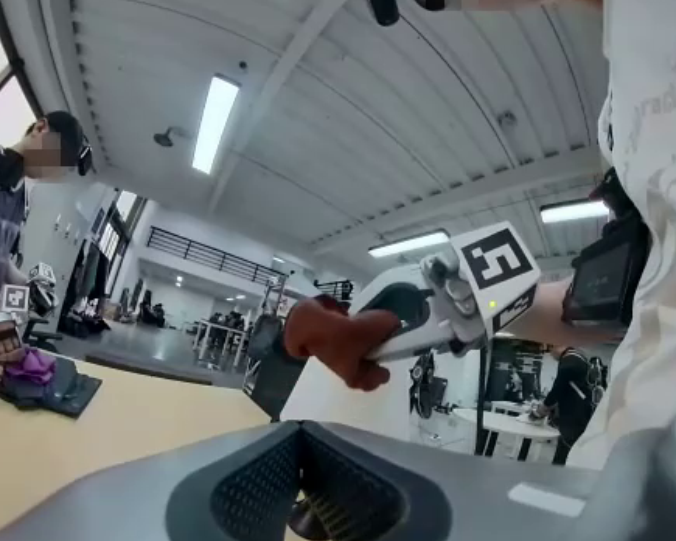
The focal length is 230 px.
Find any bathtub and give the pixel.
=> not in view
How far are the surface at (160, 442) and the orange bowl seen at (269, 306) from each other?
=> no orange bowl visible
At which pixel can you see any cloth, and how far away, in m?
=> (327, 341), 0.20 meters
